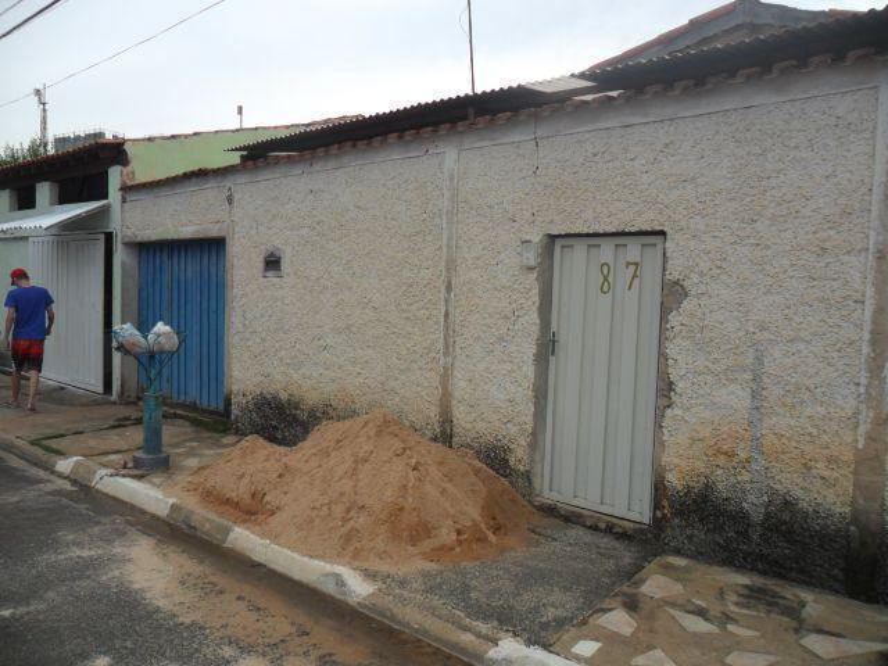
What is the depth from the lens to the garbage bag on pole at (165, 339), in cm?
630.5
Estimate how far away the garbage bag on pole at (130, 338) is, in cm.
623.0
